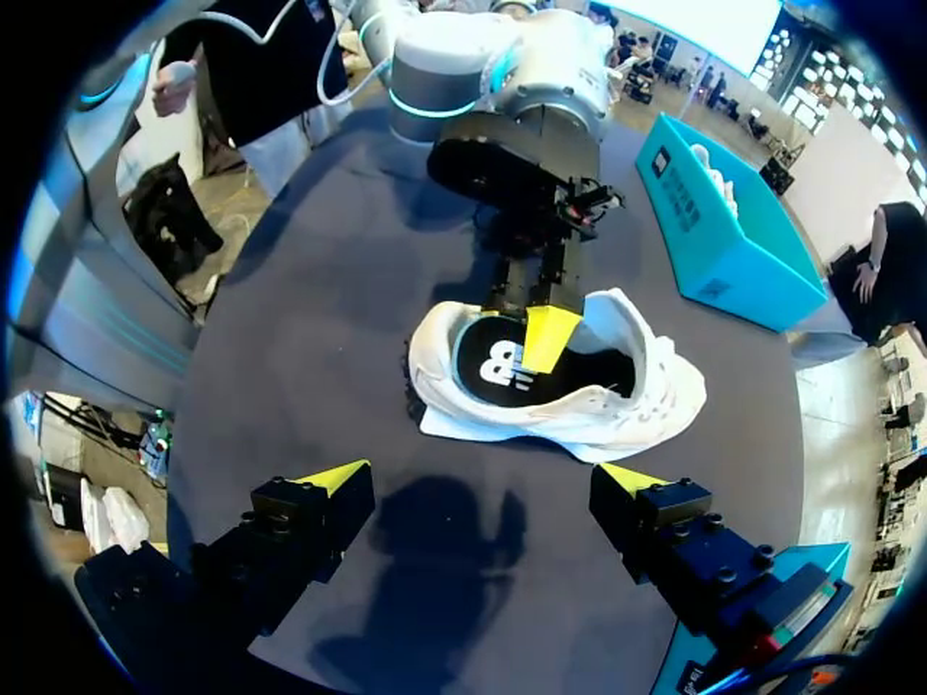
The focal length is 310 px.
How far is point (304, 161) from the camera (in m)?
0.405
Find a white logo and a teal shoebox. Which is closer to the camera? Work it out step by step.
White logo: pixel (503, 368), depth ≈ 19.3 cm
Teal shoebox: pixel (716, 254), depth ≈ 28.7 cm
Comparison: 19.3 < 28.7
Closer: white logo
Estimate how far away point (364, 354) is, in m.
0.288
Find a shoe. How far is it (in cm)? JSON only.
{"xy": [494, 398], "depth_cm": 19.1}
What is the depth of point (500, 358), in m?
0.193
